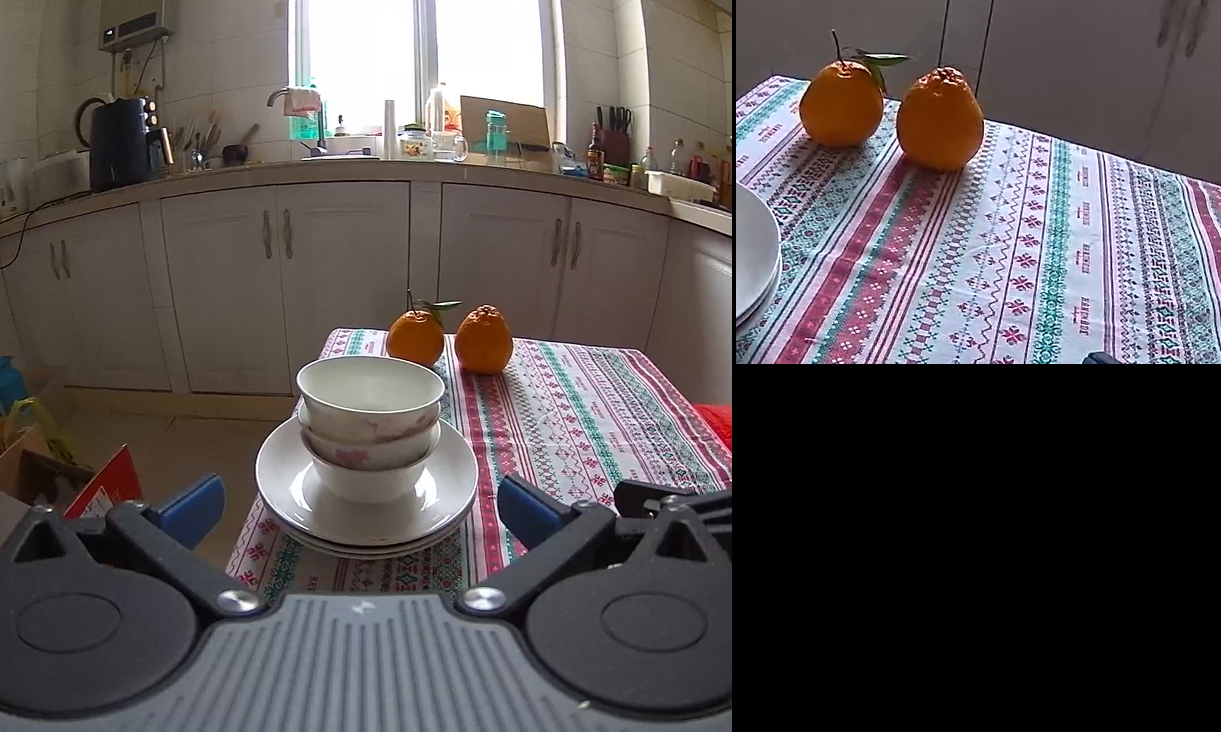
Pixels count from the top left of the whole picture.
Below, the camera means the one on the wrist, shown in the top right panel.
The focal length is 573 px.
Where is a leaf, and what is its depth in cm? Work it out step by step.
Position in the image: (883, 59)
Opposite edges: (856, 56), (904, 62)
Apparent span = √((904 − 856)² + (62 − 56)²) = 48 px
Physical span ≈ 4.5 cm
Distance = focal length × physical span / apparent span = 573 × 4.5 / 48 = 53.7 cm
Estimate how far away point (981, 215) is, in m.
0.487
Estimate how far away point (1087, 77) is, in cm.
110.6
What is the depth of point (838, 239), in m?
0.435
